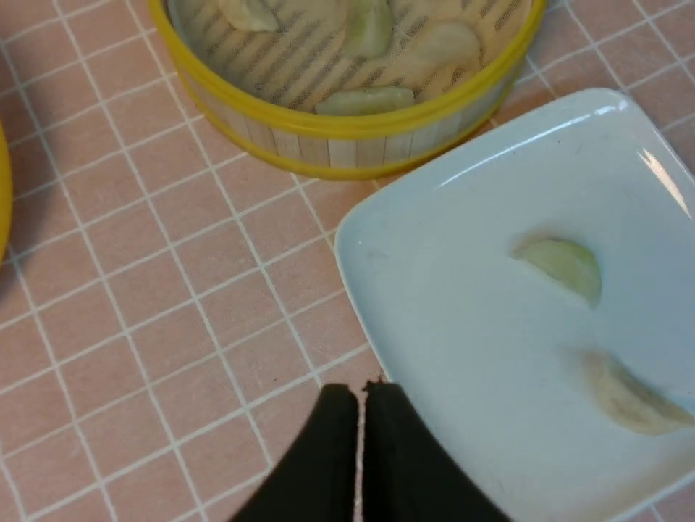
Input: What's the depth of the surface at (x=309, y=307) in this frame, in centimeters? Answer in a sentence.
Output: It's 42 cm away.
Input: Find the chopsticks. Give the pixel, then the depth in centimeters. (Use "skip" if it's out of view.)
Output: skip
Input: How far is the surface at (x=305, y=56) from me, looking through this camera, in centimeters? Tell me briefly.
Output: Maybe 43 cm.
